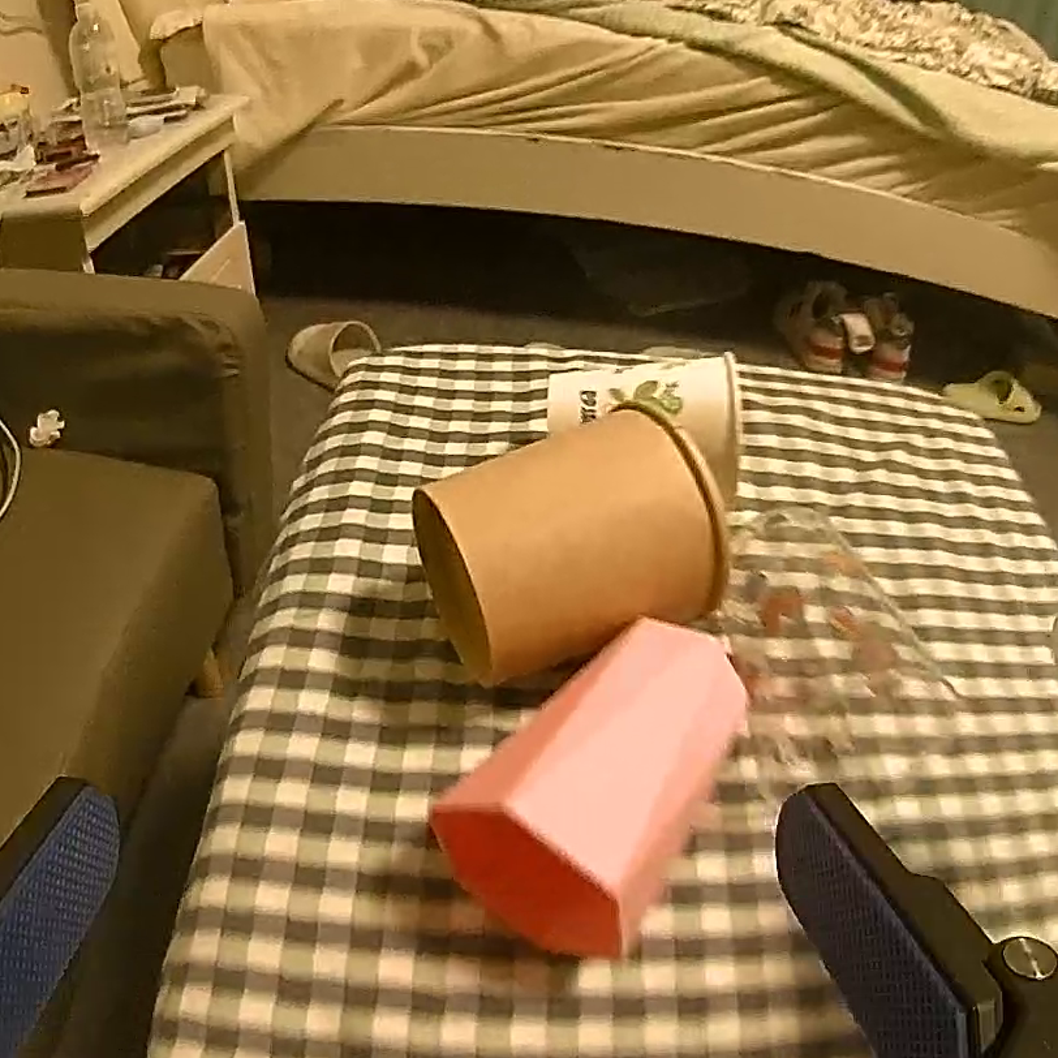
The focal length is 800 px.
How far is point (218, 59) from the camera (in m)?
1.145
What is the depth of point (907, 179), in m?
1.043
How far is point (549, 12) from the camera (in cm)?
106.1
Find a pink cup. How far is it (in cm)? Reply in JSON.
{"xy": [564, 835], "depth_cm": 18.9}
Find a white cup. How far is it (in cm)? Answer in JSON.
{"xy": [702, 394], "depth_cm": 31.5}
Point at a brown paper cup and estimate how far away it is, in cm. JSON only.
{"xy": [550, 546], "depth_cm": 24.9}
